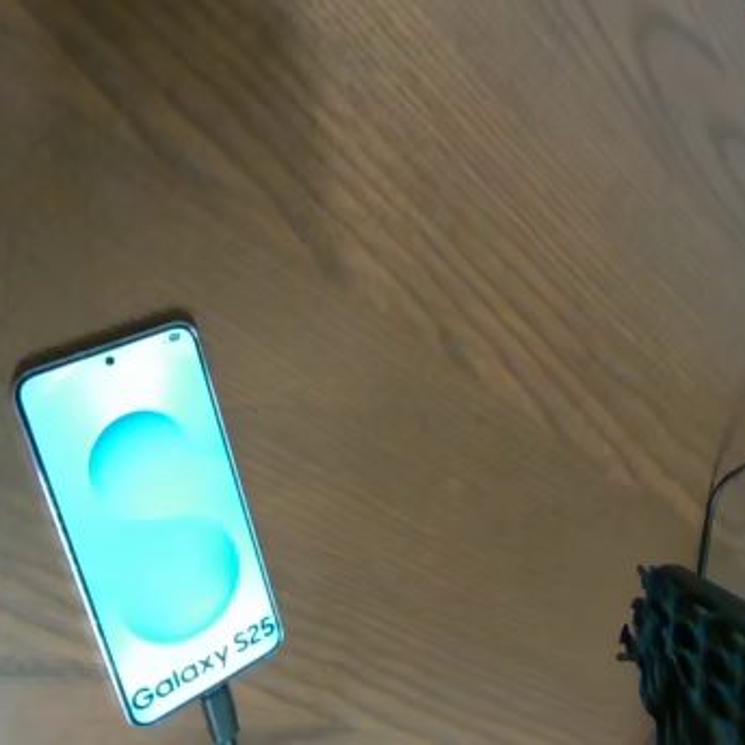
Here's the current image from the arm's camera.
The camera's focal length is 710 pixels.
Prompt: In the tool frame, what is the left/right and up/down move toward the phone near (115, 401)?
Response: left by 2.6 inches, down by 2.1 inches

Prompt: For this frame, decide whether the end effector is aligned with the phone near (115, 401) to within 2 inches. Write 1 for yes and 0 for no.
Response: 0

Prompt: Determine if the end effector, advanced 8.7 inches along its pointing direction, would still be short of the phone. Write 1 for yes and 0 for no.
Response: 0

